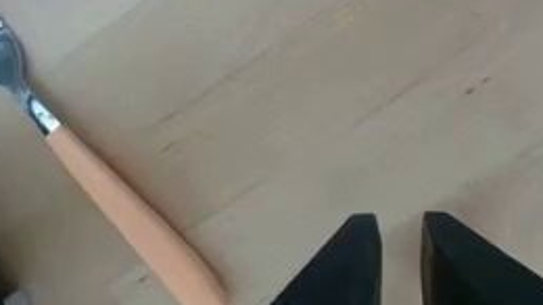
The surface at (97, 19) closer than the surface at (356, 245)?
Nope.

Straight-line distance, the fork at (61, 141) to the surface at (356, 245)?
Approximately 0.231 m.

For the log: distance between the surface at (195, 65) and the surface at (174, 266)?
Approximately 0.089 m.

